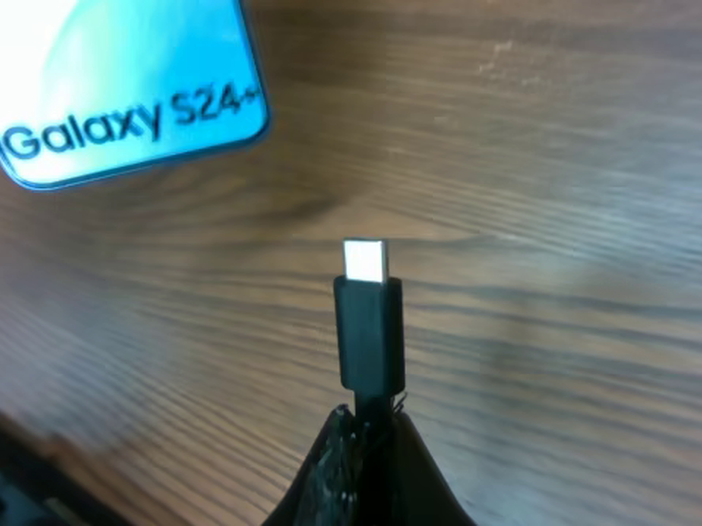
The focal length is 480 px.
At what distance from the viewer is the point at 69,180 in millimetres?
143

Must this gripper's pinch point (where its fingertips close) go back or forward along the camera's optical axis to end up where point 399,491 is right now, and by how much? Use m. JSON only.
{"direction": "back", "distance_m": 0.033}

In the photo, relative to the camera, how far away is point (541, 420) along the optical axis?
0.177m

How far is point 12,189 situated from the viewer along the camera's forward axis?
35.0cm

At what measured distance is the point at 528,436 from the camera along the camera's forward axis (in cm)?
17.9

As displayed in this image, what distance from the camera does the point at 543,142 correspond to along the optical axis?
0.183m

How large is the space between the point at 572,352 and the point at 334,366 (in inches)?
4.06

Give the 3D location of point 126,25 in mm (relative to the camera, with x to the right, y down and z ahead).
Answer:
(-62, -66, 134)

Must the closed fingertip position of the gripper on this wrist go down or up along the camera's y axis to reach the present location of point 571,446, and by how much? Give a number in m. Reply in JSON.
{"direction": "down", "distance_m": 0.034}

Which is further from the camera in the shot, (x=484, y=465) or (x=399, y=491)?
(x=484, y=465)

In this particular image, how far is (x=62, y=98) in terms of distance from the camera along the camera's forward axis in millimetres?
136

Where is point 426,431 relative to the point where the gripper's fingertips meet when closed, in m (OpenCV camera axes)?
(0.026, 0.037, 0.103)

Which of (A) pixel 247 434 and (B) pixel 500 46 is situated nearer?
(B) pixel 500 46

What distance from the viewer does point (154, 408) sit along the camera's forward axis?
271 mm

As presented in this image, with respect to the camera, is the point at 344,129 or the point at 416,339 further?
the point at 344,129

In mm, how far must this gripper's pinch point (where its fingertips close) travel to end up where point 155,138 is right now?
108

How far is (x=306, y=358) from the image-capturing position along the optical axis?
227 mm

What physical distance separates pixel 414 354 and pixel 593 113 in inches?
4.72

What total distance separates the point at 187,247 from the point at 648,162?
0.224 metres

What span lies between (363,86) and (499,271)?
10.7 cm

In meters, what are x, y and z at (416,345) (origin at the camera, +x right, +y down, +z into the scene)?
(0.028, 0.035, 0.202)

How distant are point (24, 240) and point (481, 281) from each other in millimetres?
316

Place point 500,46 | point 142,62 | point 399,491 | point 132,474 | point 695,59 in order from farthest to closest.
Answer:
point 132,474, point 500,46, point 695,59, point 142,62, point 399,491

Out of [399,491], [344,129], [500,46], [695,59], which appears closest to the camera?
[399,491]

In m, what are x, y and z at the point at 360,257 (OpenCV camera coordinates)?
(0.002, -0.001, 0.090)

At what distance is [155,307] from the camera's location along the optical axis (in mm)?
276

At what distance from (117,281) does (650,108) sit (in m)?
0.287
